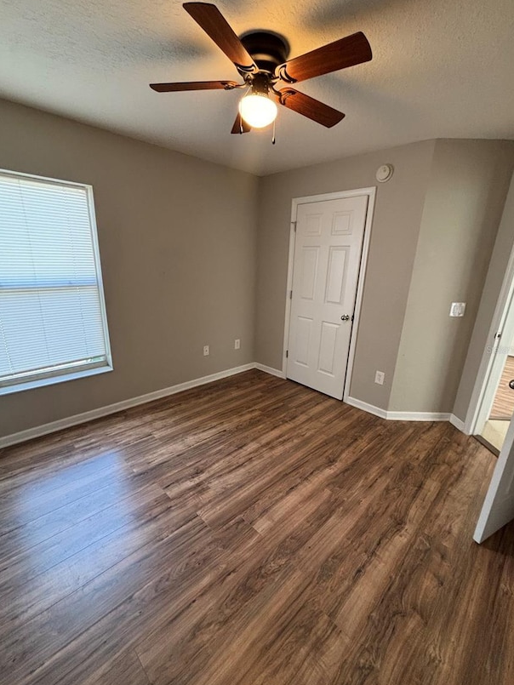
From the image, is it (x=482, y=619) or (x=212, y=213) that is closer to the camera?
(x=482, y=619)

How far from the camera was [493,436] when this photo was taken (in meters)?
2.48

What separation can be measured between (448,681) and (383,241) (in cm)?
268

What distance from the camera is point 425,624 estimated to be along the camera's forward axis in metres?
1.17

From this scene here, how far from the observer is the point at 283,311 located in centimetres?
354

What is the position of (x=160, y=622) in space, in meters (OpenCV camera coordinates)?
(-0.40, 1.16, 1.16)

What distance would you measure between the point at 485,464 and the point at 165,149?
12.3 ft

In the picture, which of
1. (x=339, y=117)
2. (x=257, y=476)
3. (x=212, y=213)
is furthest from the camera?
(x=212, y=213)

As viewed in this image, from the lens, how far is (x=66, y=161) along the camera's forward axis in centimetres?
218

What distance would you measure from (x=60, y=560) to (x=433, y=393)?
9.88 feet

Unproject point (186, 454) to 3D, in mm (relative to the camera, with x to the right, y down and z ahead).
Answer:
(-543, 872, 2194)

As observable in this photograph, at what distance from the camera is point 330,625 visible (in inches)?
45.5

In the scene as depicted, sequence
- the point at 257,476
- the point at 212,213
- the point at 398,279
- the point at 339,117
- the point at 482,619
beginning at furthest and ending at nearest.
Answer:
1. the point at 212,213
2. the point at 398,279
3. the point at 257,476
4. the point at 339,117
5. the point at 482,619

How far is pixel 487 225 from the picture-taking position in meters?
2.33

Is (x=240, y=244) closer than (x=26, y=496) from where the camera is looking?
No

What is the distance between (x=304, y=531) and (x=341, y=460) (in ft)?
2.35

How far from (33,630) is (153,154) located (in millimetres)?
3189

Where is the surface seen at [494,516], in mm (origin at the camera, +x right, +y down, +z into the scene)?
(1280, 940, 1516)

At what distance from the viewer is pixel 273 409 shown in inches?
114

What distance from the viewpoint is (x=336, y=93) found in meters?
1.71

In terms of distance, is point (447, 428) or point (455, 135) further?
point (447, 428)

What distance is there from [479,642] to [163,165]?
3662 mm

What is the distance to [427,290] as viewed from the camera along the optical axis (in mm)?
2476
